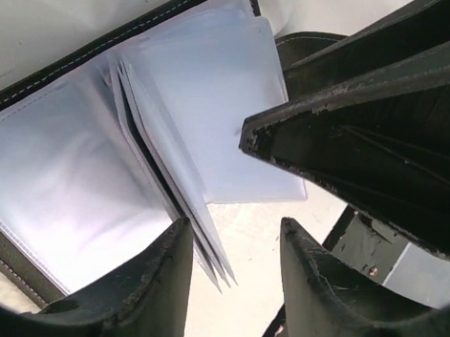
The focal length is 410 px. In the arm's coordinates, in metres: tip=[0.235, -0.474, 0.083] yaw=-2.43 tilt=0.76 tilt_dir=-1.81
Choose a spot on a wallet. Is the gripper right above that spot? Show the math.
Wallet: at (92, 155)
Going straight down, the gripper lands at: (160, 171)
Gap right in the image: about -0.026 m
Gap up in the image: about 0.012 m
Image right, in the arm's axes = (cos(yaw), sin(yaw)) = (cos(-2.43), sin(-2.43)) = (-0.757, -0.653)
Image up, in the arm's axes = (-sin(yaw), cos(yaw)) = (0.653, -0.757)
Move = gap right * image right + gap up * image up = -0.026 * (-0.757, -0.653) + 0.012 * (0.653, -0.757) = (0.028, 0.008) m
Target = tip + move = (0.235, -0.474) + (0.028, 0.008) = (0.263, -0.466) m
Distance to move = sqrt(0.028^2 + 0.008^2) = 0.029 m
Lined up (within 0.02 m)? 0.029 >= 0.02, so no
